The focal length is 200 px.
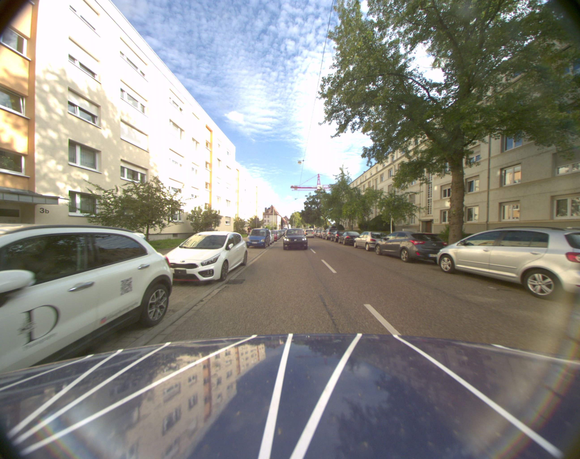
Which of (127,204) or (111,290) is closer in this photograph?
(111,290)

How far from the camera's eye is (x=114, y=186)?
13.6 m

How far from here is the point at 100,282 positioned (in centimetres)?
242

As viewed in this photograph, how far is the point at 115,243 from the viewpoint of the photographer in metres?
2.87

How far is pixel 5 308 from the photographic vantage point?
150cm

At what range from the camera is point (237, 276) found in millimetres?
7347

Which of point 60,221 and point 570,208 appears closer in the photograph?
point 60,221

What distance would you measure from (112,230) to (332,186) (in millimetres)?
29622

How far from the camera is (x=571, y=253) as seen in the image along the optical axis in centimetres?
406

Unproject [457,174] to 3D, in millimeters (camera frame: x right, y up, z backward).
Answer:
(10127, 3508, -12425)

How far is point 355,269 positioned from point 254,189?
2211 inches

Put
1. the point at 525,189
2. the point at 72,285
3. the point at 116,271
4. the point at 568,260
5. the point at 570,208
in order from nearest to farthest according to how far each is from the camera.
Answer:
the point at 72,285
the point at 116,271
the point at 568,260
the point at 570,208
the point at 525,189

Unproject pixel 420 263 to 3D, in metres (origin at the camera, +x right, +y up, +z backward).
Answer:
(6.12, -1.52, -9.62)

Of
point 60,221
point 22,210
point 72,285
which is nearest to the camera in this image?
point 72,285

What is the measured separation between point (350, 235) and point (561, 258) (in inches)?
588

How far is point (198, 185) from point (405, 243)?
22.7m

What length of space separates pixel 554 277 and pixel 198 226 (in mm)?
24445

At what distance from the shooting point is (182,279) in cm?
517

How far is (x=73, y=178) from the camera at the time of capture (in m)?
11.2

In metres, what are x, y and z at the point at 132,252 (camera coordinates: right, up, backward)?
(-2.41, -0.31, -3.09)

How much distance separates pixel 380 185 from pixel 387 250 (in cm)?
3616

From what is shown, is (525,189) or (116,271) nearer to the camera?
(116,271)

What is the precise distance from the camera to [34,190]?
9.61m
